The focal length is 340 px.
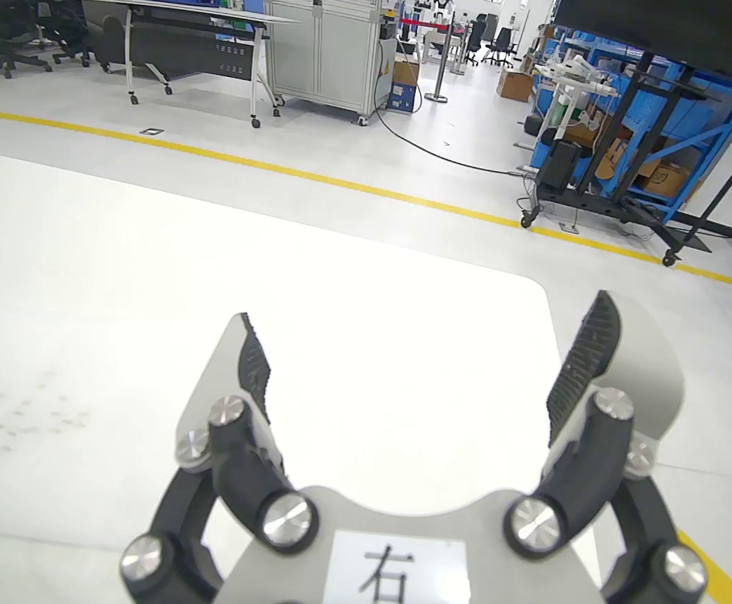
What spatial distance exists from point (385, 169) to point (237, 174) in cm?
100.6

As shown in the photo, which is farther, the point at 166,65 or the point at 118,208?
the point at 166,65

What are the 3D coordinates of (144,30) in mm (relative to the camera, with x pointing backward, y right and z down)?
(-2550, -1766, -2150)

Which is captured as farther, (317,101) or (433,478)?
(317,101)

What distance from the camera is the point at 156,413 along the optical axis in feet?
0.965

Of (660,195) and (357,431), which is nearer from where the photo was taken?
(357,431)

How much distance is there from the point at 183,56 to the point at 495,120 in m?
3.235

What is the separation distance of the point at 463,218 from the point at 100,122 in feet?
8.801

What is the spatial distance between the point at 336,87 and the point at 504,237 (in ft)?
7.021

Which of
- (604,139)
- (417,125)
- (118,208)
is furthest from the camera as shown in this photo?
(417,125)

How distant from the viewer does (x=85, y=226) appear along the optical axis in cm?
45.5

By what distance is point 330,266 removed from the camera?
0.452 m

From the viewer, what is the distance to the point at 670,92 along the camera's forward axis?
5.262ft

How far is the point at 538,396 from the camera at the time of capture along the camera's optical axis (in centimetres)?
34.1

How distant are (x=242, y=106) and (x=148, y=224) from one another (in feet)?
10.146

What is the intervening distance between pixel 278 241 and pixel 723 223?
3.665 m

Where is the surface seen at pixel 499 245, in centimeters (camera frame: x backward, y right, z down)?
(-186.2, 77.5, -33.4)

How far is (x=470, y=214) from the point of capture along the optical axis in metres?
2.080

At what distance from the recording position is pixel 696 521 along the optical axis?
892 millimetres

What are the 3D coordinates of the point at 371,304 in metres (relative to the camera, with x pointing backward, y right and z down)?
(-0.409, 0.008, 0.001)

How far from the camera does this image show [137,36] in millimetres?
2589

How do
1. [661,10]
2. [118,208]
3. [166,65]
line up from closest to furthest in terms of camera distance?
[118,208] < [661,10] < [166,65]

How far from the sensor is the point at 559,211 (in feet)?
7.453
